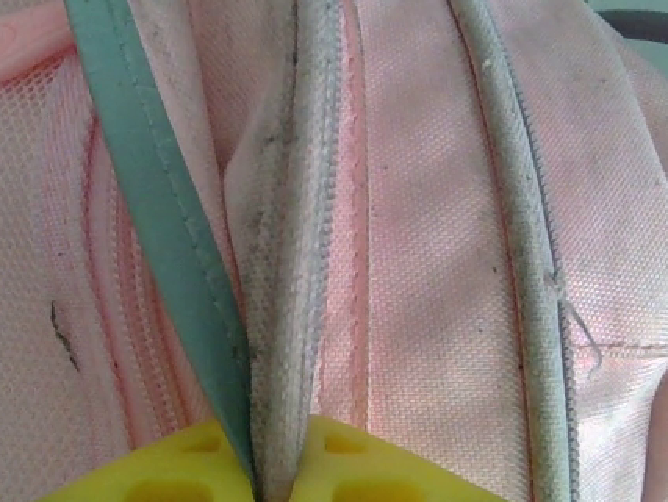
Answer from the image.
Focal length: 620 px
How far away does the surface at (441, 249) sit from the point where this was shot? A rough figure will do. Its depth is about 0.11m.
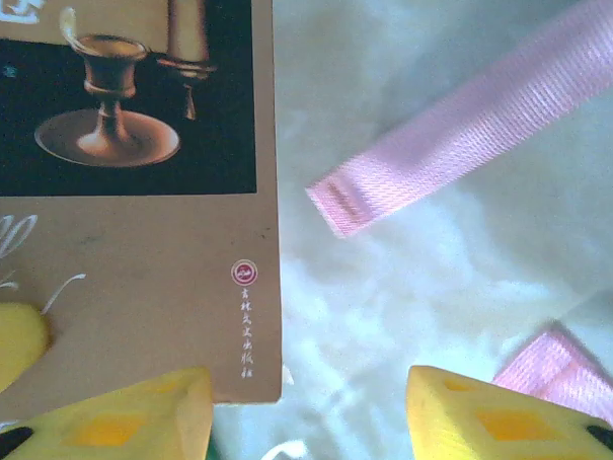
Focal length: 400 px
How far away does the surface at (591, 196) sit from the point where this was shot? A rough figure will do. Its depth is about 0.11m.
